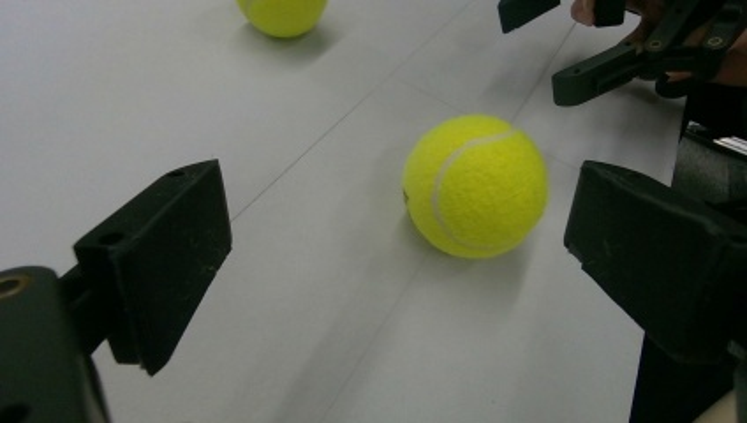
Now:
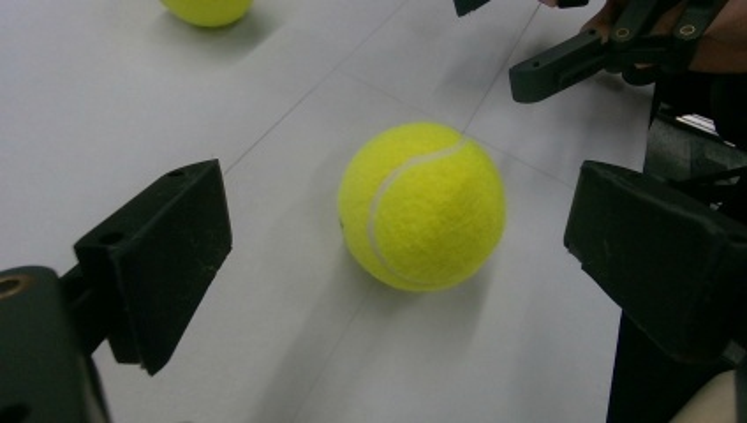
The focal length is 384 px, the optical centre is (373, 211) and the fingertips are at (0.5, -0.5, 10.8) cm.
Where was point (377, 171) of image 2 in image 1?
[441, 150]
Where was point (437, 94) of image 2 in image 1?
[482, 100]
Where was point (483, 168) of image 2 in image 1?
[530, 151]
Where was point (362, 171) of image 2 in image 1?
[428, 151]
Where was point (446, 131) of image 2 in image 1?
[499, 120]
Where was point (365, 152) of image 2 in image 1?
[430, 136]
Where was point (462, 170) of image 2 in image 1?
[514, 150]
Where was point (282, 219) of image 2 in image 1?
[348, 197]
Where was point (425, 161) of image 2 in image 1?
[483, 142]
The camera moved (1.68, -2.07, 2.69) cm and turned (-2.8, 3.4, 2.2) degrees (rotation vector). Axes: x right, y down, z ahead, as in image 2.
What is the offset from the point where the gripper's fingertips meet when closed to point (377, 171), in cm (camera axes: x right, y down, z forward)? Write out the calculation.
Same point in image 1: (441, 150)
Lens distortion: small
Without the rotation = (441, 150) rotated by (2.8, -3.4, -2.2) degrees = (415, 129)
Disparity in y = 129 - 171 = -42 px
Pixels from centre = 129 - 211 = -82 px
Depth = (focal length · move down - pixels from centre · move ahead) / disparity = (384 · (-2.07) - (-82) · 2.69) / (-42) = (-794.88 - (-220.58)) / (-42) = -574.3 / (-42) = 13.7 cm
Right of the camera = (x - centre x) · depth / focal length = (377 - 373) · 13.7 / 384 = 0.1 cm
Down from the camera = (y - centre y) · depth / focal length = (171 - 211) · 13.7 / 384 = -1.4 cm
Offset = (right, down, depth) - fingertips = (0.1, -1.4, 13.7) - (0.5, -0.5, 10.8) = (-0.4, -0.9, 2.9) cm
Between the fingers? no
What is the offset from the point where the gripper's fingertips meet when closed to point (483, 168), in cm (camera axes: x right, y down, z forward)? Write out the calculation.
Same point in image 1: (530, 151)
Lens distortion: small
Without the rotation = (530, 151) rotated by (2.8, -3.4, -2.2) degrees = (503, 128)
Disparity in y = 128 - 168 = -40 px
Pixels from centre = 128 - 211 = -83 px
Depth = (focal length · move down - pixels from centre · move ahead) / disparity = (384 · (-2.07) - (-83) · 2.69) / (-40) = (-794.88 - (-223.27)) / (-40) = -571.61 / (-40) = 14.3 cm
Right of the camera = (x - centre x) · depth / focal length = (483 - 373) · 14.3 / 384 = 4.1 cm
Down from the camera = (y - centre y) · depth / focal length = (168 - 211) · 14.3 / 384 = -1.6 cm
Offset = (right, down, depth) - fingertips = (4.1, -1.6, 14.3) - (0.5, -0.5, 10.8) = (3.6, -1.1, 3.5) cm
Between the fingers? no
